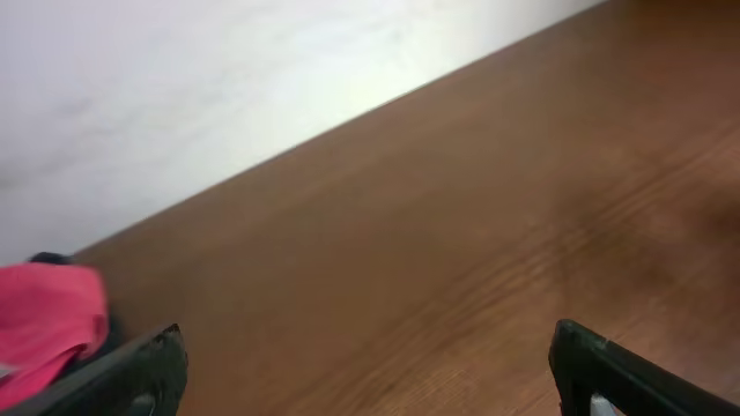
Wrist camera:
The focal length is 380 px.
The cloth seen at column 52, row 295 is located 32.1 cm from the end effector's fingertips.
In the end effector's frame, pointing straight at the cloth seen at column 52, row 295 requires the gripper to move down.
